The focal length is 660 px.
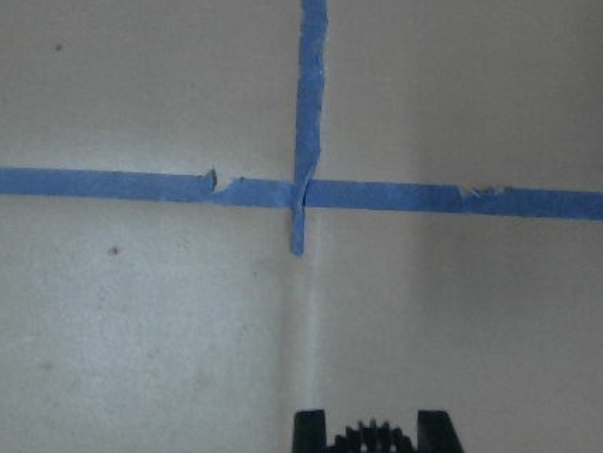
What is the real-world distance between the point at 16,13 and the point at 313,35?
10.9 cm

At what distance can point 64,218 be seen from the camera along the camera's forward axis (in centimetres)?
24.7

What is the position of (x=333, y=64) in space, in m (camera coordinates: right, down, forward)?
(0.011, -0.058, 0.233)

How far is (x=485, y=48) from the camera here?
0.229m

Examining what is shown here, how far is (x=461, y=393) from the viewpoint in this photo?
0.242 meters

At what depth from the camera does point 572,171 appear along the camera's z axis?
231mm

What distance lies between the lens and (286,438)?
24.9cm

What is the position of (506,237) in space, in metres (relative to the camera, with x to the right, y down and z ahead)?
(0.074, 0.004, 0.235)

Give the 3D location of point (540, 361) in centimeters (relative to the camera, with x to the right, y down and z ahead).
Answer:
(8.8, 5.0, 23.9)

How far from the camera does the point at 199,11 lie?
23.5 centimetres

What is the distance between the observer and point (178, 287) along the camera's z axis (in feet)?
0.808

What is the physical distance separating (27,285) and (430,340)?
0.152 meters

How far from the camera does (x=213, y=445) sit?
0.252m

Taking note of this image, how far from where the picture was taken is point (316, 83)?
0.235 metres

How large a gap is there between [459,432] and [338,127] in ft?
0.399

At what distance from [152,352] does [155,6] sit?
5.00 inches

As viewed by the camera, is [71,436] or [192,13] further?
[71,436]

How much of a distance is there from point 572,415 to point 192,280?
0.490 ft

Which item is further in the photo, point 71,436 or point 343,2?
point 71,436

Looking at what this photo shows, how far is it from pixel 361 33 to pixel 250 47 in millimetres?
40
